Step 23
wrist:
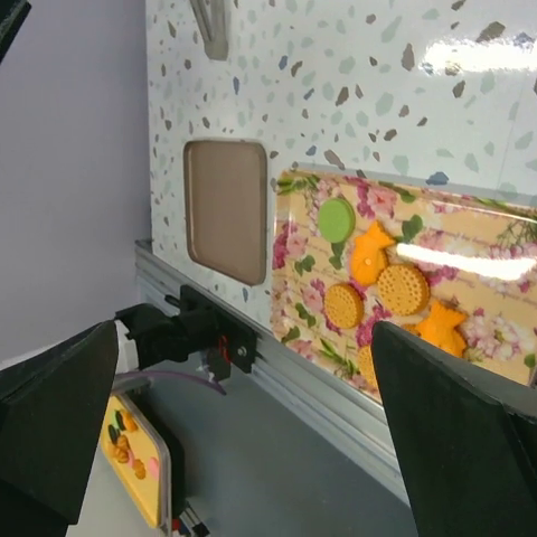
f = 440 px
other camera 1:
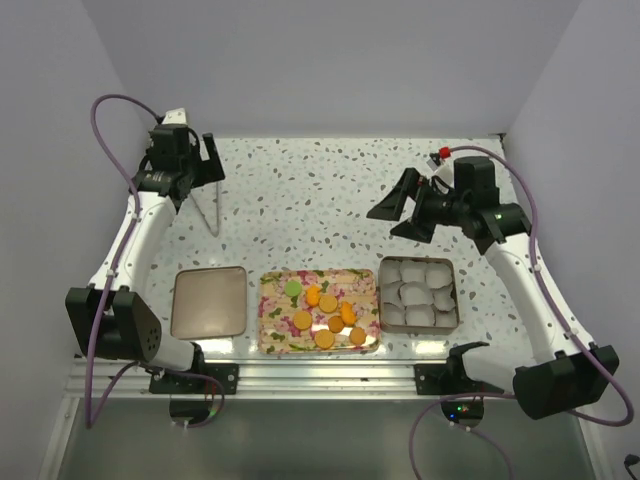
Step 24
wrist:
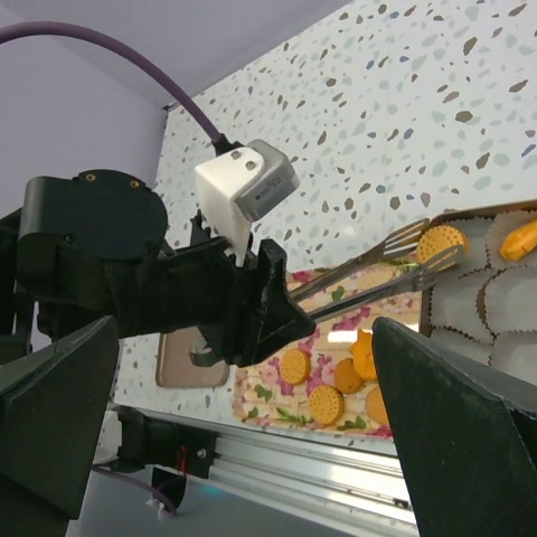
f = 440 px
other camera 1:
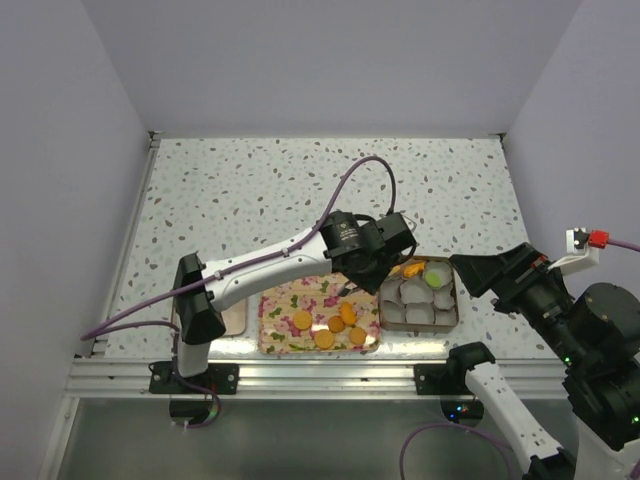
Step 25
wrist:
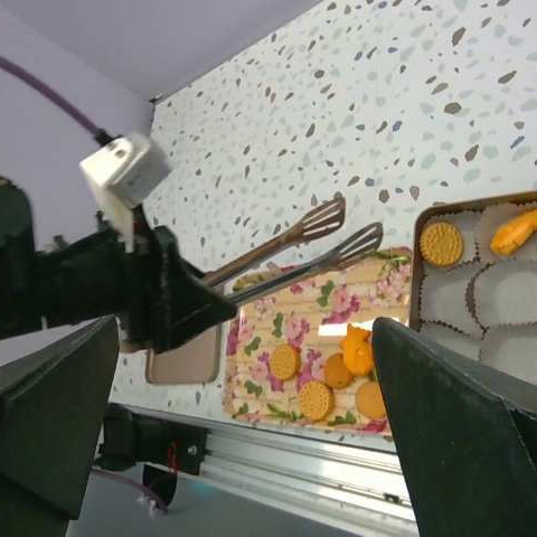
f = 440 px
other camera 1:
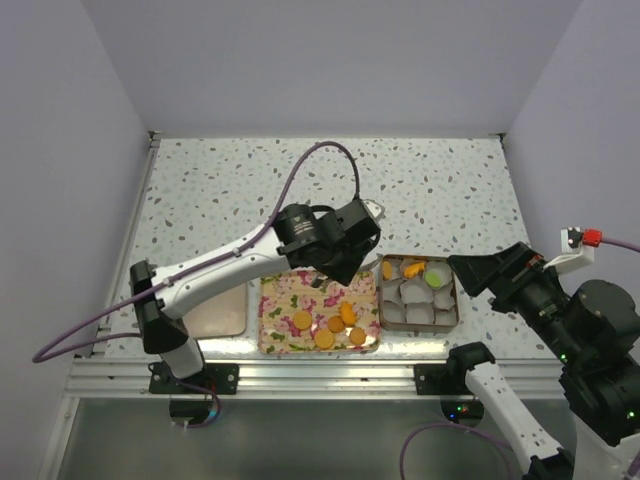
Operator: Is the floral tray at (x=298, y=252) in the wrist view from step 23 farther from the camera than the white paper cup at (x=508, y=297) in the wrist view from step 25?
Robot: yes
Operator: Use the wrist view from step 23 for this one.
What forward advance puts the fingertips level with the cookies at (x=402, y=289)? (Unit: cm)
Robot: 15.9 cm
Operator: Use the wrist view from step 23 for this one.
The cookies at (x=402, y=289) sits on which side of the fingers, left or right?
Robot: right
